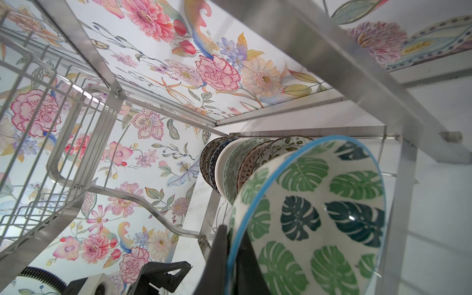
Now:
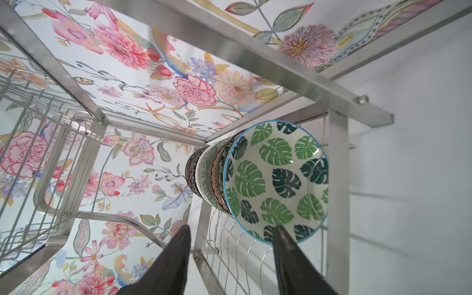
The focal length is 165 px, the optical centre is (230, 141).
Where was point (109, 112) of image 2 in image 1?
[121, 81]
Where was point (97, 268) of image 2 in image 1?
[102, 230]
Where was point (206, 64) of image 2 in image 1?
[238, 47]
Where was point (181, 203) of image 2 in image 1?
[185, 182]
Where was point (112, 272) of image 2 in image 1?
[115, 236]
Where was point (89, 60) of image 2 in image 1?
[107, 23]
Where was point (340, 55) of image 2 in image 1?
[402, 63]
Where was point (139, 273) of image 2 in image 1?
[140, 241]
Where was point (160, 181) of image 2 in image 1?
[167, 158]
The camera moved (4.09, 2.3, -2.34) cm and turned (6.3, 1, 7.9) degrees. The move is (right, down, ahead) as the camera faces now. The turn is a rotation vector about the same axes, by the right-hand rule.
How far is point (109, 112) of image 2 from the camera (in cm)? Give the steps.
Same point in image 1: (121, 81)
Lens distortion: small
Without the rotation = (121, 81) rotated by (-6.3, -1, -7.9) degrees = (114, 115)
Parallax in x = 114 - 109 = 5 px, too small to triangulate
Depth by eye: about 76.3 cm
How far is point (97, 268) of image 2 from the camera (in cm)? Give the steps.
Same point in image 1: (102, 230)
Lens distortion: small, but non-square pixels can throw off triangulation
Depth by eye: about 69.5 cm
